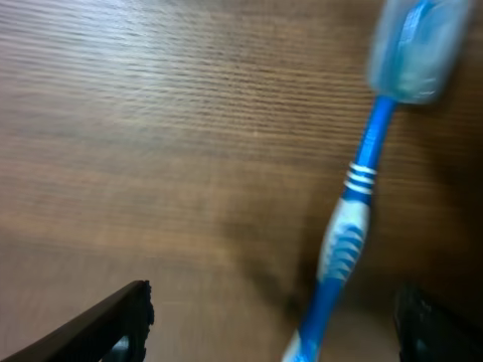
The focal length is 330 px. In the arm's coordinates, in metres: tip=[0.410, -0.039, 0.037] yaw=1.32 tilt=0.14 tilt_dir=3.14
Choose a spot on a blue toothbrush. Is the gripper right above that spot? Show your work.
Blue toothbrush: pixel (419, 34)
Spot straight below the gripper: (277, 227)
Error right in the image ≈ 0.040 m
Error up in the image ≈ 0.073 m
Image right, in the arm's axes = (cos(yaw), sin(yaw)) = (cos(1.32), sin(1.32)) = (0.248, 0.969)
Image up, in the arm's axes = (-sin(yaw), cos(yaw)) = (-0.969, 0.248)
Move = error right * image right + error up * image up = 0.040 * (0.248, 0.969) + 0.073 * (-0.969, 0.248) = (-0.061, 0.057) m
New position = tip + move = (0.410, -0.039) + (-0.061, 0.057) = (0.349, 0.018) m
Length of the move = sqrt((-0.061)^2 + 0.057^2) = 0.083 m
Lined up (within 0.02 m)? 0.083 >= 0.02, so no
